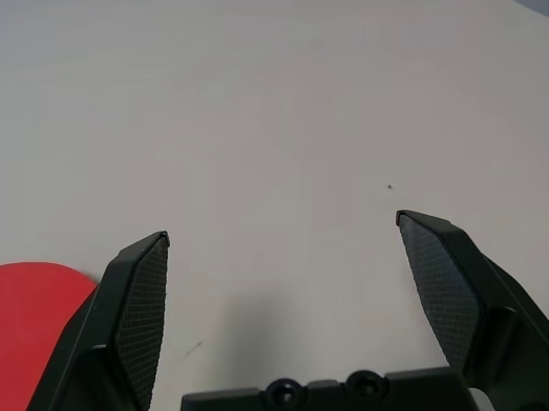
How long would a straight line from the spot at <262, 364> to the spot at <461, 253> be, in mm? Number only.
105

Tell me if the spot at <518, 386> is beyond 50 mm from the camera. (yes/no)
Yes

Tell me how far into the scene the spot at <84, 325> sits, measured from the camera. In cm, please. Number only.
8.5

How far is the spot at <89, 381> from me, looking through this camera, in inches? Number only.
3.1

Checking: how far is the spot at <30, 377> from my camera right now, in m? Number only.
0.177

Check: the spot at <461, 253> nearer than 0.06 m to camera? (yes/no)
No

